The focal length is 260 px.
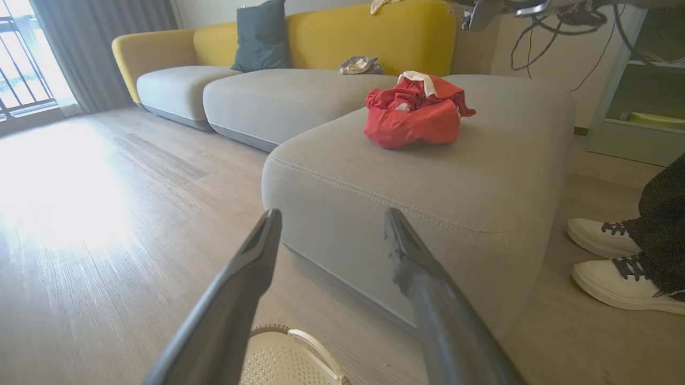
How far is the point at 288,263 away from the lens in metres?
0.767

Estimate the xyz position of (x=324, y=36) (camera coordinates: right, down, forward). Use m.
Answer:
(-0.095, -0.837, 1.467)

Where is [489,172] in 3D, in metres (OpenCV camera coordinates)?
(0.241, -0.019, 0.421)

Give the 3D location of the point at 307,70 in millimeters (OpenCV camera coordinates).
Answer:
(-178, -606, 1387)

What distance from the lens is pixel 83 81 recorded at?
2427 mm

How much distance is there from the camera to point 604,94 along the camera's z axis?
3.958 feet

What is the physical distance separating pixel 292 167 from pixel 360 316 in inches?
14.98

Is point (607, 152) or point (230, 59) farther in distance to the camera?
point (230, 59)

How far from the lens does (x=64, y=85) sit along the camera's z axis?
2.364 metres

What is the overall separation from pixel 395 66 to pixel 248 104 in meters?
0.736

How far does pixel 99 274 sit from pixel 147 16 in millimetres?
3184

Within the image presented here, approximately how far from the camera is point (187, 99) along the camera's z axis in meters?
1.599

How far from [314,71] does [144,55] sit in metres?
1.772

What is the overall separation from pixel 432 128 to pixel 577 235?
673 mm

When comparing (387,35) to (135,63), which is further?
(135,63)

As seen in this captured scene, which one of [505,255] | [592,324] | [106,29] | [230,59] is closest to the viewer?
[505,255]

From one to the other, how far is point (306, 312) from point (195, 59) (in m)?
2.626

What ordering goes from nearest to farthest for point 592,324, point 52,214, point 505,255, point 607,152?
point 505,255, point 592,324, point 52,214, point 607,152

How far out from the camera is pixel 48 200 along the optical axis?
3.690 feet

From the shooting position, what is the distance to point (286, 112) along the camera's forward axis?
3.610 feet

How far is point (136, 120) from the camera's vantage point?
7.017 feet

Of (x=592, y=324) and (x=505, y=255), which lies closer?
(x=505, y=255)

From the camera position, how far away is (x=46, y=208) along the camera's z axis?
3.498 feet
